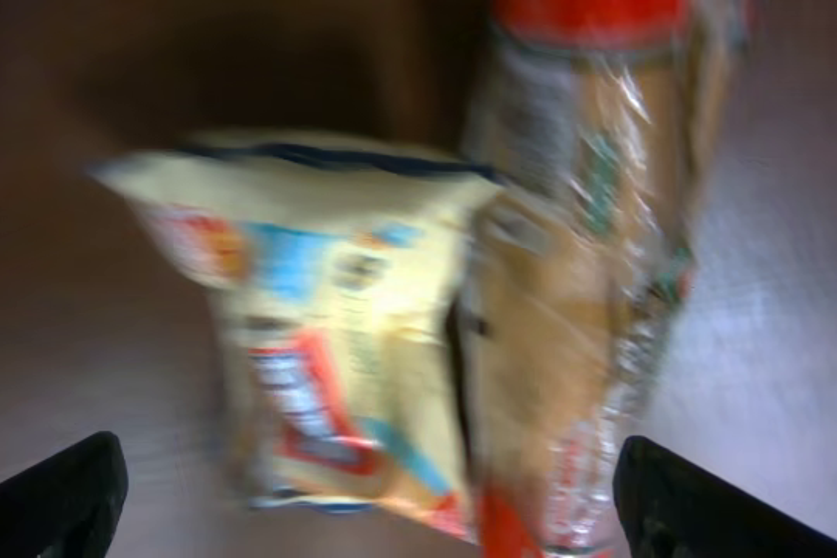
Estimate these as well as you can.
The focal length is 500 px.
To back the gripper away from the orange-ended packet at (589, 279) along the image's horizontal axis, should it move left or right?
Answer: left
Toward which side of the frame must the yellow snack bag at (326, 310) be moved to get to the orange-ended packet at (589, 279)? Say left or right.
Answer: right
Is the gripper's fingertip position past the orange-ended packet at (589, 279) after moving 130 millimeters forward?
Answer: yes
